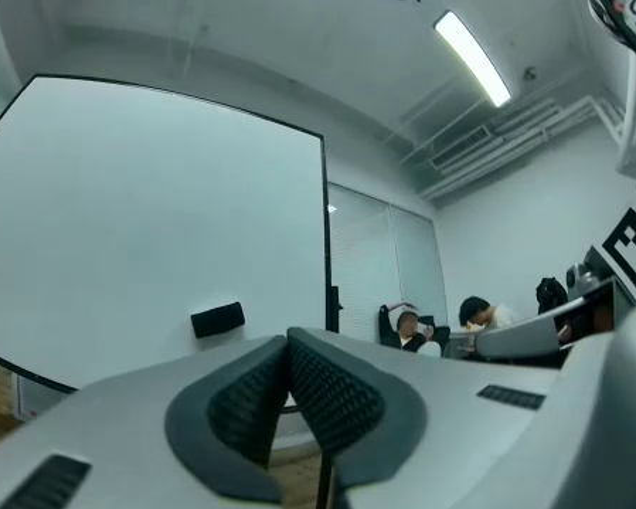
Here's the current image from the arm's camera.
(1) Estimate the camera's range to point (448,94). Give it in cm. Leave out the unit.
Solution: 210.1
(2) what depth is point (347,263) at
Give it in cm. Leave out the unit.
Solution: 209.3
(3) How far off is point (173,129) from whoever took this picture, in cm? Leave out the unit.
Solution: 45.8
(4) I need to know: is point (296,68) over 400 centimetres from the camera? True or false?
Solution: false
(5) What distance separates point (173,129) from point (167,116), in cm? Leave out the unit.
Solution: 5.8
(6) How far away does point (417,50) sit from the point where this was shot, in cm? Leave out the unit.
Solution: 158.6
